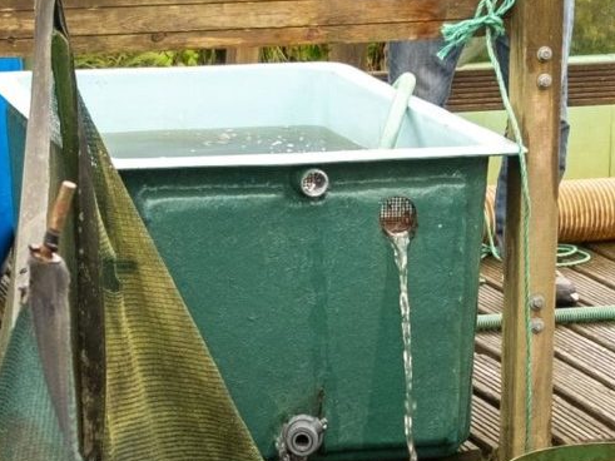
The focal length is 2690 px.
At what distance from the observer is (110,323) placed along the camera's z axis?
3720 millimetres

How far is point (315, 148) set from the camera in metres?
5.63

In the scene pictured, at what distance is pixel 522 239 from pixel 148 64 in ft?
19.9

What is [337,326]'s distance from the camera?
189 inches

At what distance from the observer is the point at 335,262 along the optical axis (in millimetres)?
4742

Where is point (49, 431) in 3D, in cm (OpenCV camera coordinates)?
(-27, 21, 279)

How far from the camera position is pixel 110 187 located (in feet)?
12.8

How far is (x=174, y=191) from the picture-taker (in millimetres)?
4620

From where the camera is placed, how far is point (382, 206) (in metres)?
4.73

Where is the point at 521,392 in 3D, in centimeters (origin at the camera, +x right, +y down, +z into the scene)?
(41, 31, 506)

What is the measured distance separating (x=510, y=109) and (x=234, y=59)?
3544mm

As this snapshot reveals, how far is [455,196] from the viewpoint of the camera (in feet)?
15.6

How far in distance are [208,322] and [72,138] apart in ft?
3.84

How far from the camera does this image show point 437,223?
477 cm

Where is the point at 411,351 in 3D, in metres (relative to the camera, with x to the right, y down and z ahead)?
(0.19, 0.22, 4.86)
